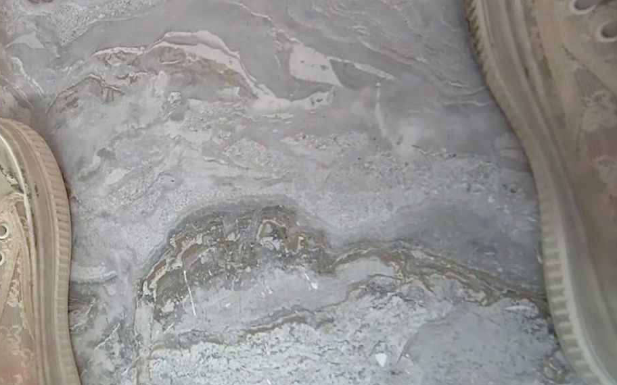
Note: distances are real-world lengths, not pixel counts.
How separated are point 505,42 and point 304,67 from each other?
0.101m

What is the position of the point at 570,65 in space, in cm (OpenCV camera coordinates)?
(10.6, -5.1, 25.0)

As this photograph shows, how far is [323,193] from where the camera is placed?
0.285 meters

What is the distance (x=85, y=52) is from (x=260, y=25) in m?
0.132

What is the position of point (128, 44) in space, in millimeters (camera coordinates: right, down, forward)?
(-130, -103, 314)

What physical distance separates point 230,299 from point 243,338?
0.073 ft

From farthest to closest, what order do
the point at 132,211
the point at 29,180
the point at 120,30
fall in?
the point at 120,30 > the point at 132,211 > the point at 29,180

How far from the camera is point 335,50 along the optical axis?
0.305 metres

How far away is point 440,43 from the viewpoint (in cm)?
30.4

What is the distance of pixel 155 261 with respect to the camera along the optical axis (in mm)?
278

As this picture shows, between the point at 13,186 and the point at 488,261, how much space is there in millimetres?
265

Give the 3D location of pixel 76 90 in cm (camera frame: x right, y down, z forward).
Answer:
(-17.0, -7.3, 30.8)

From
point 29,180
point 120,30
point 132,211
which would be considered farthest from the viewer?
point 120,30

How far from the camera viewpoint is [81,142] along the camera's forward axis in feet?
0.979

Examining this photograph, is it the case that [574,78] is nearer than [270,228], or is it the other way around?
[574,78]

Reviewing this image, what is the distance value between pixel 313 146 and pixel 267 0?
102 mm

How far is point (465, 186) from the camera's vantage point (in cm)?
28.4

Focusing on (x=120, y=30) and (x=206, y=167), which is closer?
(x=206, y=167)

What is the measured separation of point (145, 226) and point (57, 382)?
0.344 ft

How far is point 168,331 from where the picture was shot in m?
0.268

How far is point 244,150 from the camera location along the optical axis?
29.3 centimetres

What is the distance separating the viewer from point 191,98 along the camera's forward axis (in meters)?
0.302

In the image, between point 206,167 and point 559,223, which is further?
point 206,167
